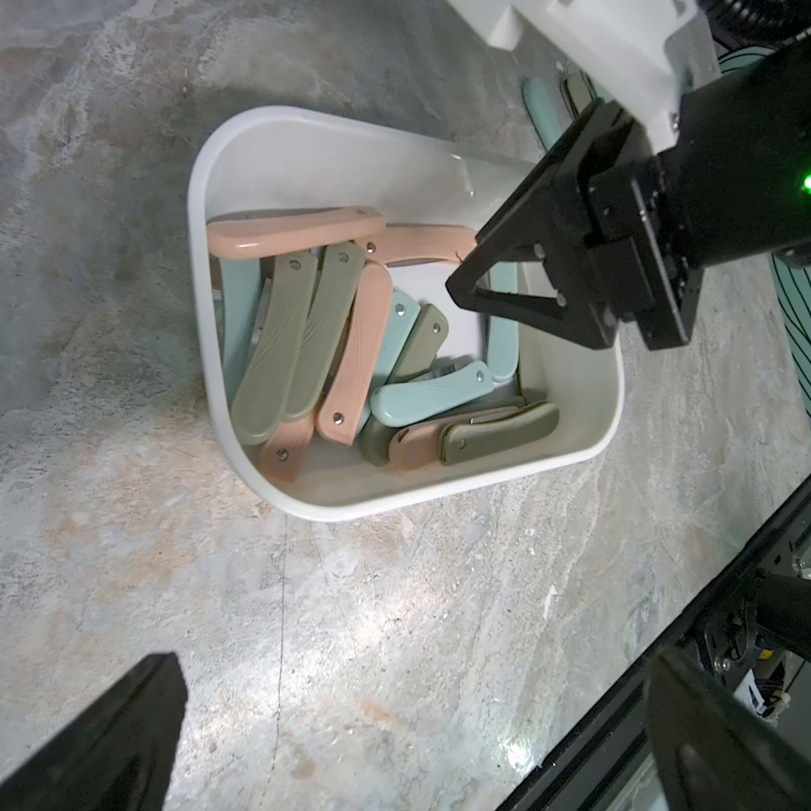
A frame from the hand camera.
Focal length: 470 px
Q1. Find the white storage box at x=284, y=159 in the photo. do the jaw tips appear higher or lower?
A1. lower

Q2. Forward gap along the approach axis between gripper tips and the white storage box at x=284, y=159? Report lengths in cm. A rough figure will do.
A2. 18

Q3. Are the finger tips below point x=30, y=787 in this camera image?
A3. no

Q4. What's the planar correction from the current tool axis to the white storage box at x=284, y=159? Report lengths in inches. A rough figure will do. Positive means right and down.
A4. [-2, -3]

